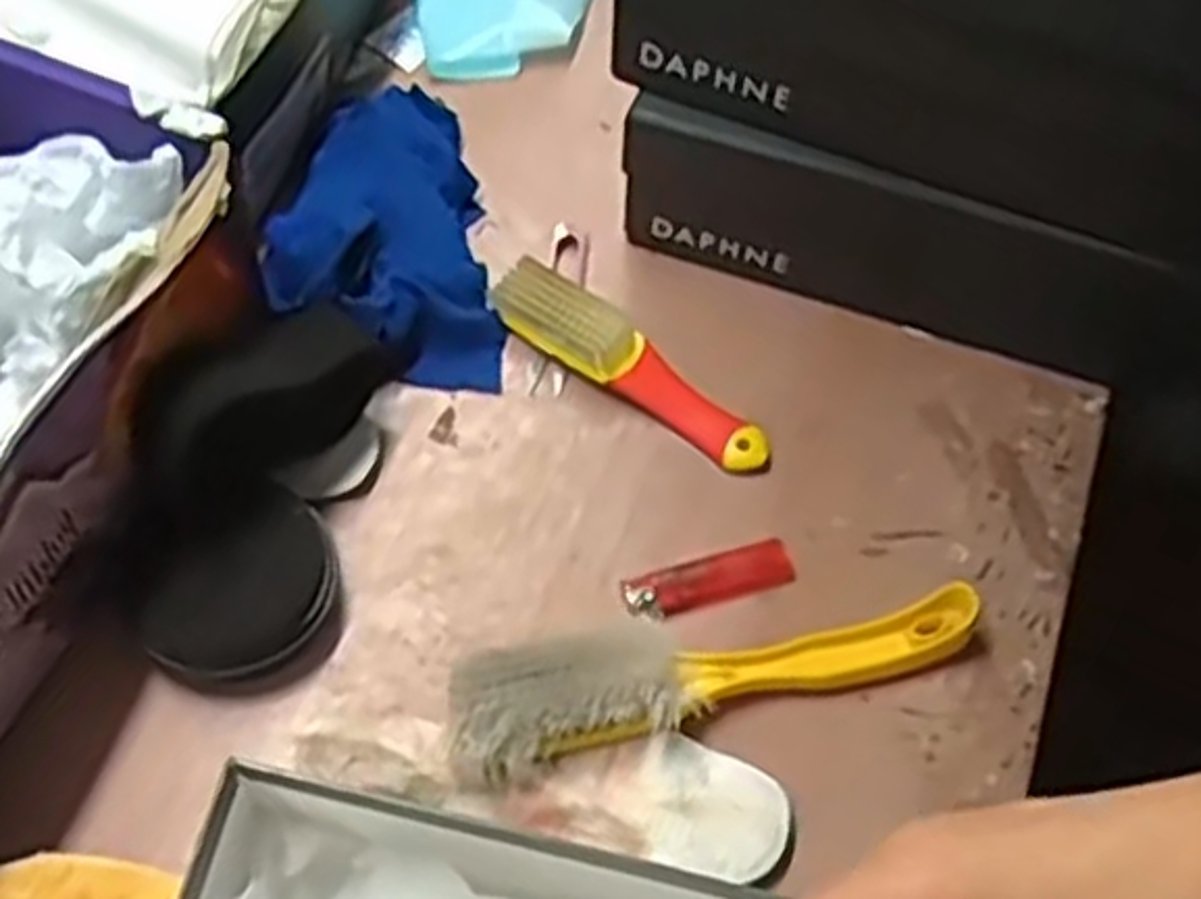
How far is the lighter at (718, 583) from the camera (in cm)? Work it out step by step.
Opposite edges: (624, 604), (790, 556)
Actual size across the view ~ 7.8 cm
Apparent size = sqrt((790 - 624)**2 + (604 - 556)**2) = 173 px
Focal length ~ 1370 px
Depth = focal length * actual size / apparent size = 1370 * 7.8 / 173 = 61.8 cm
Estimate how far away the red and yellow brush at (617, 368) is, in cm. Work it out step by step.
Opposite edges: (499, 279), (769, 453)
Actual size across the view ~ 15.5 cm
Apparent size = sqrt((769 - 499)**2 + (453 - 279)**2) = 321 px
Depth = focal length * actual size / apparent size = 1370 * 15.5 / 321 = 66.2 cm
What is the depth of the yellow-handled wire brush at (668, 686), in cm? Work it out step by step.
Opposite edges: (446, 740), (976, 589)
Actual size across the view ~ 23.5 cm
Apparent size = sqrt((976 - 446)**2 + (740 - 589)**2) = 551 px
Depth = focal length * actual size / apparent size = 1370 * 23.5 / 551 = 58.4 cm
